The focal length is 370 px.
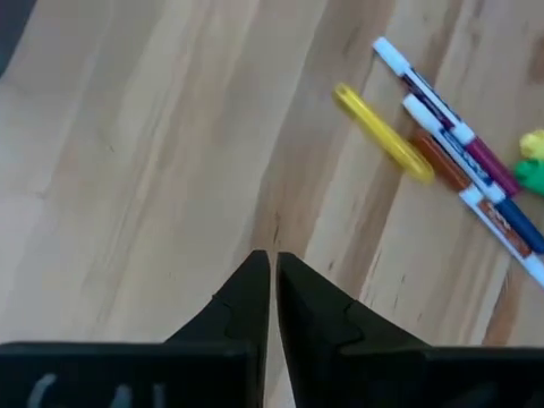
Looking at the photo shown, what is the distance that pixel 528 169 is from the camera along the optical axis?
0.248 meters

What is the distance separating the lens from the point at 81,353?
3.3 centimetres

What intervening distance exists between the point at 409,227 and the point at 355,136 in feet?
0.233

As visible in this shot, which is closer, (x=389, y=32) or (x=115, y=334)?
(x=115, y=334)

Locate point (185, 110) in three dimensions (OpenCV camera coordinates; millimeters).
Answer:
(-59, -63, 245)

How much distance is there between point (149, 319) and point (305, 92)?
0.608ft

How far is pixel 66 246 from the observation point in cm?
23.6

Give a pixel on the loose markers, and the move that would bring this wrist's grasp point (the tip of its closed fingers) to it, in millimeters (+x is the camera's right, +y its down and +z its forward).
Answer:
[469, 187], offset (127, -31, 140)

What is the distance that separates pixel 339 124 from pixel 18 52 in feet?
0.738

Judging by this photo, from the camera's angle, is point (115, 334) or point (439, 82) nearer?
point (115, 334)

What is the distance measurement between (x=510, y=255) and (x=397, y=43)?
0.163m

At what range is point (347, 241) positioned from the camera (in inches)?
9.85

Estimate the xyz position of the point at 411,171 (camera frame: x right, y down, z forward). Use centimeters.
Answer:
(9.2, -2.1, 25.1)

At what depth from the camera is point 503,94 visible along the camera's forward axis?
26.2 centimetres

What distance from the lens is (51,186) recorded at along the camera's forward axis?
9.32 inches

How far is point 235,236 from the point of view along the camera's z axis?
245 millimetres

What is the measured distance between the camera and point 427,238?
0.254 m

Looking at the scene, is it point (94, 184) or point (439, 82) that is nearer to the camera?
point (94, 184)
